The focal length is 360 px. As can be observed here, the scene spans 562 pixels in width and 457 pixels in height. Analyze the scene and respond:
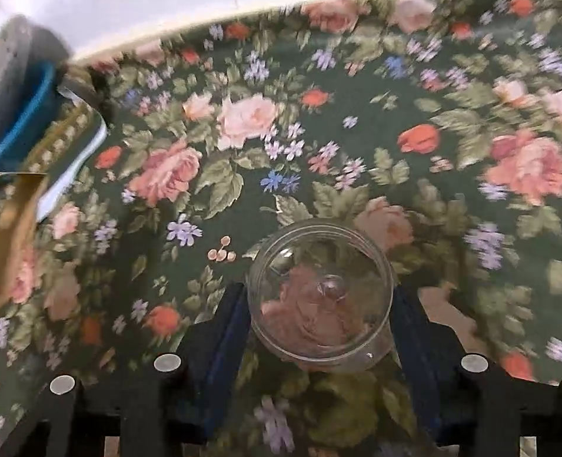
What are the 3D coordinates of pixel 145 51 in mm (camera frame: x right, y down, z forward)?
(-142, -174, 312)

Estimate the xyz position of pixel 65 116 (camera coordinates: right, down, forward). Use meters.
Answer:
(-0.235, -0.113, 0.320)

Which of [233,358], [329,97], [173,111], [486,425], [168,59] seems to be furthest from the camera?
[168,59]

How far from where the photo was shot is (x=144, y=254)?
0.227 meters

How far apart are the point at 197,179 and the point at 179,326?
10.2 centimetres

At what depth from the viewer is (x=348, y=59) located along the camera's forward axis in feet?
0.865

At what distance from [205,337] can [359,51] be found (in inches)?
10.35

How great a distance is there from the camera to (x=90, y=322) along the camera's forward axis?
0.706 feet

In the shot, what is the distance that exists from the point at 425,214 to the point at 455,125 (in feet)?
0.234

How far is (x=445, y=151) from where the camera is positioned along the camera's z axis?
0.665 feet

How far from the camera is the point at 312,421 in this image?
0.156 metres

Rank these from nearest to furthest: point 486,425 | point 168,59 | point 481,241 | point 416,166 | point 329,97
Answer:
point 486,425 < point 481,241 < point 416,166 < point 329,97 < point 168,59

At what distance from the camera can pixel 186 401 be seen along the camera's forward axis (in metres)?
0.069

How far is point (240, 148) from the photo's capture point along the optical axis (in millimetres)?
247

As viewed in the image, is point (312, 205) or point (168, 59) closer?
point (312, 205)

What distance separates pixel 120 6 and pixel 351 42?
23.3 cm

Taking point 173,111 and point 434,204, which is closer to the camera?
point 434,204

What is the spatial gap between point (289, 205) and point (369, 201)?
0.158ft

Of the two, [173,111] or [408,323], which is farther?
[173,111]

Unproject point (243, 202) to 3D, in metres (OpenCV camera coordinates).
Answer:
(-0.024, -0.016, 0.224)

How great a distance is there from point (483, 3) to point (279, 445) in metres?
0.335

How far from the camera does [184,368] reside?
7.4 cm

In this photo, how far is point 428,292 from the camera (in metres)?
0.169
